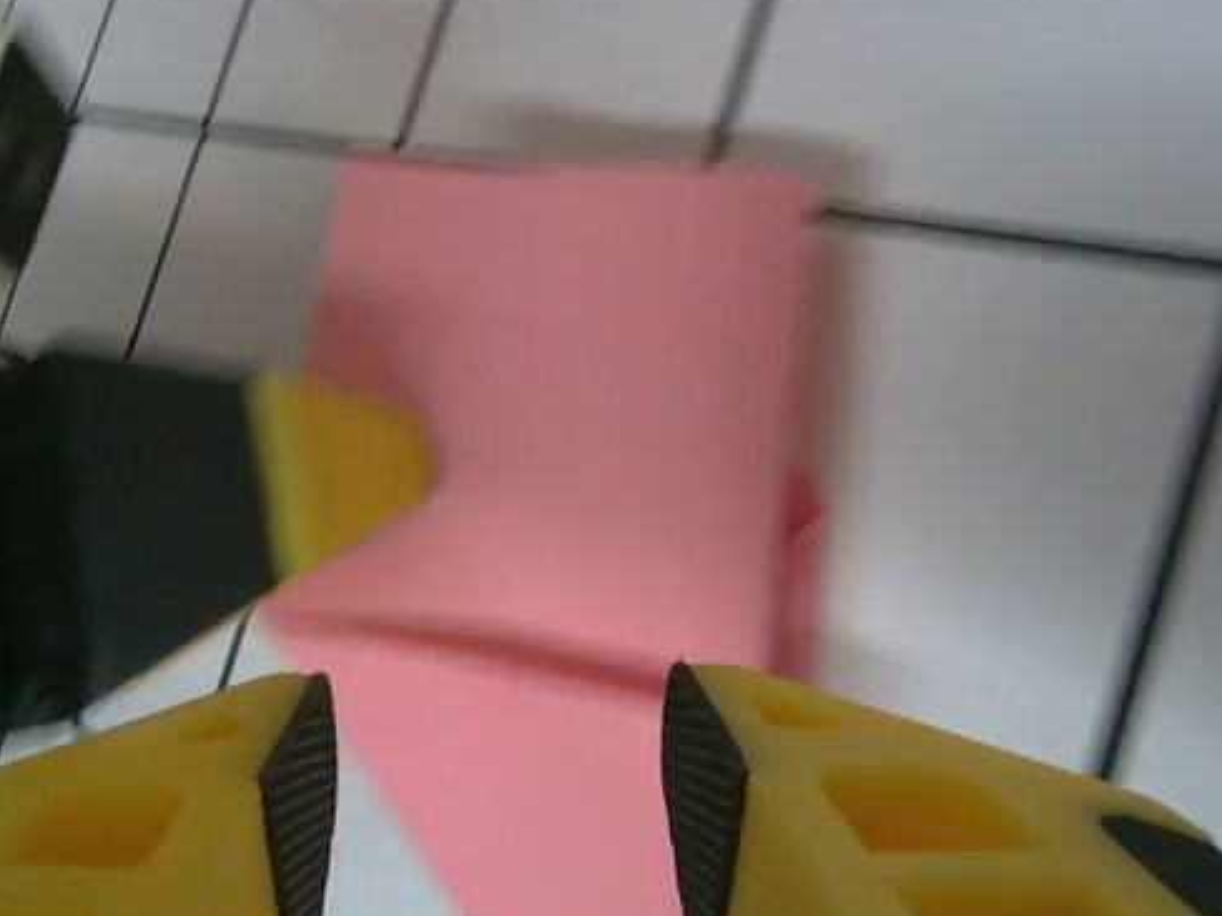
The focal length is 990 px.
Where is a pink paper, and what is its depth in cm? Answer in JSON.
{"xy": [588, 330], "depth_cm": 19.5}
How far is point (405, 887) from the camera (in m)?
0.226
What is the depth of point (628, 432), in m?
0.188
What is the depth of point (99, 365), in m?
0.162
